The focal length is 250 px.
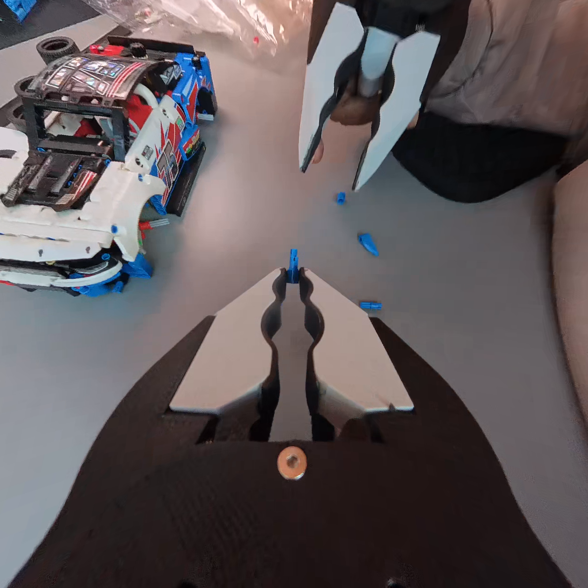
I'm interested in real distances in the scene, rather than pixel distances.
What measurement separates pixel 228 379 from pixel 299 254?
154 millimetres

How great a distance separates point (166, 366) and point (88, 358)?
0.453ft

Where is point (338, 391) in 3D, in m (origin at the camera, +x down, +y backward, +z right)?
(0.027, -0.068, 0.012)

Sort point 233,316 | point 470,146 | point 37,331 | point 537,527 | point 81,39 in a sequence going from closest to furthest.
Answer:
point 233,316, point 537,527, point 37,331, point 470,146, point 81,39

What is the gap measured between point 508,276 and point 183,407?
0.26m

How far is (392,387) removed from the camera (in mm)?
69

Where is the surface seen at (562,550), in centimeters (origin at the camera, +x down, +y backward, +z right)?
(13.9, -13.4, 14.6)

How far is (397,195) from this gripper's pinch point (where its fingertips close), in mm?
163

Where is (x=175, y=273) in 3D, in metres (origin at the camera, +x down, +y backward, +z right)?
(-0.016, -0.198, -0.096)

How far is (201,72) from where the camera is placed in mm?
251

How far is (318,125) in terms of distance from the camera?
0.16 metres

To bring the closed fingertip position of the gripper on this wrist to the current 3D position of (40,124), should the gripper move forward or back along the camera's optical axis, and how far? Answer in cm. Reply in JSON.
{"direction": "forward", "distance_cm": 3.1}

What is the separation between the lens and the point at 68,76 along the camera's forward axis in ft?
0.61

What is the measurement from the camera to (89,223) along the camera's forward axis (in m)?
0.16

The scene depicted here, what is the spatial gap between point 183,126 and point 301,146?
13.8cm

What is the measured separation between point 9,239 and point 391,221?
0.921 feet

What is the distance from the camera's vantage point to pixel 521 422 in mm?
161

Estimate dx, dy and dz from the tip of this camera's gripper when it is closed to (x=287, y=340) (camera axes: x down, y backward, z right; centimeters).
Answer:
(4.8, -2.6, -0.5)

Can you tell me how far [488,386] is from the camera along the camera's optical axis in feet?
0.56

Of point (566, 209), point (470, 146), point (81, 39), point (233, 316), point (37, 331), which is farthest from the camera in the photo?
point (81, 39)

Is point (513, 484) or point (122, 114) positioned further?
point (122, 114)

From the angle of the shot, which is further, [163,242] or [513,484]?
[163,242]

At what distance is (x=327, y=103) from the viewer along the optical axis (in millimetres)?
165

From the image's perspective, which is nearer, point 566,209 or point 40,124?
point 40,124

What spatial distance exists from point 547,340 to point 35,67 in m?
0.63

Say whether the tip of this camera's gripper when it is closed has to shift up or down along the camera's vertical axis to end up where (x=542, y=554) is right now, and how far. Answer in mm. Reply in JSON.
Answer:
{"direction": "down", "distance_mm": 59}

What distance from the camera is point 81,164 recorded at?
0.577ft
